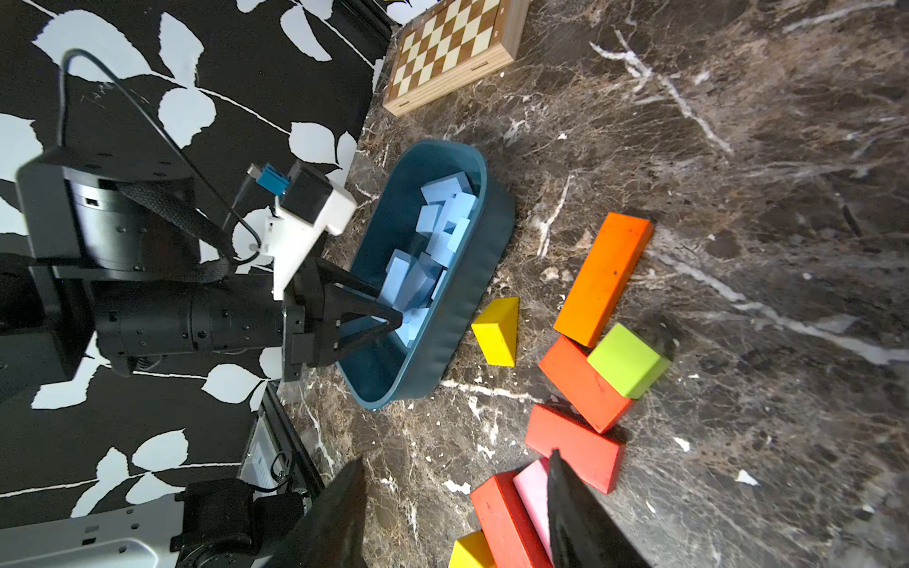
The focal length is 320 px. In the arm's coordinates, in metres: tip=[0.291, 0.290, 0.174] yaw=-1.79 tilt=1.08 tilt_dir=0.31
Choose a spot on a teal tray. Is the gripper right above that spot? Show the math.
Teal tray: at (472, 290)
Spot straight below the gripper: (615, 456)
Error right in the image ≈ -0.096 m
Error up in the image ≈ 0.124 m
Image right, in the arm's axes = (cos(yaw), sin(yaw)) = (cos(-1.79), sin(-1.79)) = (-0.217, -0.976)
Image up, in the arm's axes = (-sin(yaw), cos(yaw)) = (0.976, -0.217)
Move = error right × image right + error up × image up = -0.096 × (-0.217, -0.976) + 0.124 × (0.976, -0.217) = (0.142, 0.067) m
Target = tip + move = (0.291, 0.290) + (0.142, 0.067) = (0.433, 0.357) m
Distance to move = √(0.142² + 0.067²) = 0.157 m
Lined up (within 0.02 m)? 0.157 ≥ 0.02, so no
